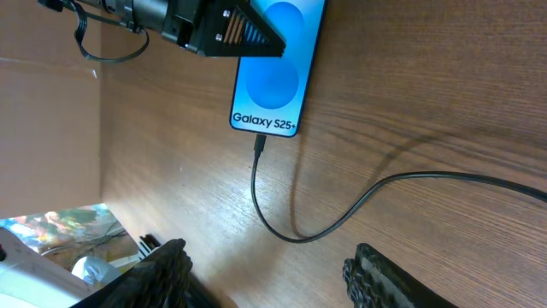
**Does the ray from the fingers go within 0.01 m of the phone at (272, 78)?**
No

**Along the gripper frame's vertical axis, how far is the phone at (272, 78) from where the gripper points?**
0.021 m up

